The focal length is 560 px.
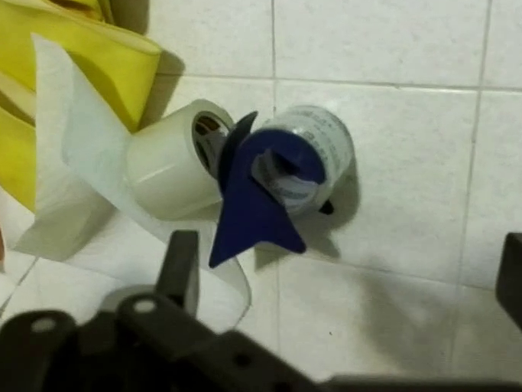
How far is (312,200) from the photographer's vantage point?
28.1 centimetres

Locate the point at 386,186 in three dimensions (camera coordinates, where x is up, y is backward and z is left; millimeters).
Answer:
(5, -314, -69)

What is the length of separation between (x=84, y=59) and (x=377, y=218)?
0.19 m

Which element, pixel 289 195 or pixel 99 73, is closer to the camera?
pixel 289 195

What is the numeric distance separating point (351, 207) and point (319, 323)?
0.09 m

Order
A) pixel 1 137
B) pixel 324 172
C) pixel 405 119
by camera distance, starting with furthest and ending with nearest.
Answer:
pixel 1 137, pixel 405 119, pixel 324 172

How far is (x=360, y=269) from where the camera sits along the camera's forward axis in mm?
339

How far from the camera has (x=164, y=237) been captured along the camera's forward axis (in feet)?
1.08

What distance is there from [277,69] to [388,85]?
0.06 m

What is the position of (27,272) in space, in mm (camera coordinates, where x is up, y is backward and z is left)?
(-65, -467, 197)

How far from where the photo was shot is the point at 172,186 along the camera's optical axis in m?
0.31

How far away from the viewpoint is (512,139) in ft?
0.92

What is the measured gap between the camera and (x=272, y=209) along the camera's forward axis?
0.920 feet

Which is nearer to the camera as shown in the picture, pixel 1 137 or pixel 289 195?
pixel 289 195

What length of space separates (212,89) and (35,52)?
102mm

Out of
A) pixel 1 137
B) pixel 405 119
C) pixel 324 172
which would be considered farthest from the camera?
pixel 1 137

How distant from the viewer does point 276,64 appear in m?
0.32

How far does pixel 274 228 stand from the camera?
284 mm

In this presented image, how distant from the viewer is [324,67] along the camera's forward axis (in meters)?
0.30

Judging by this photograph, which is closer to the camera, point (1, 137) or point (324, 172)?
point (324, 172)

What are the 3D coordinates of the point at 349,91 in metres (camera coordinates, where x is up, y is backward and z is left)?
(0.056, -0.304, -0.048)

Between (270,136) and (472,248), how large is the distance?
0.13m

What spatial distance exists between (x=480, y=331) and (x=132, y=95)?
0.24 m
